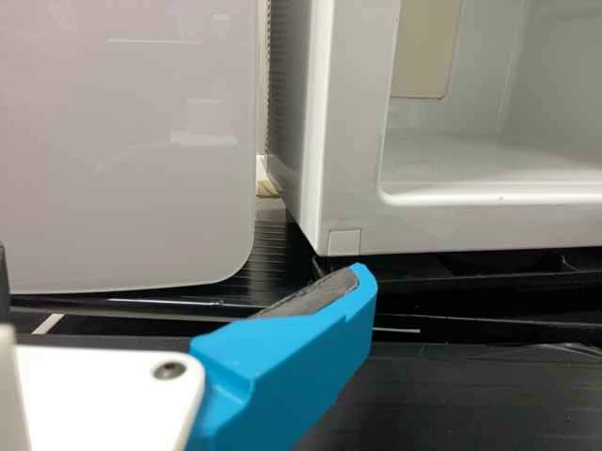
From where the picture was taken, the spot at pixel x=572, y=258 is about 265 mm away.
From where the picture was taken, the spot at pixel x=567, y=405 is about 199 mm away.
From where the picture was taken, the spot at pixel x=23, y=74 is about 194 mm away.
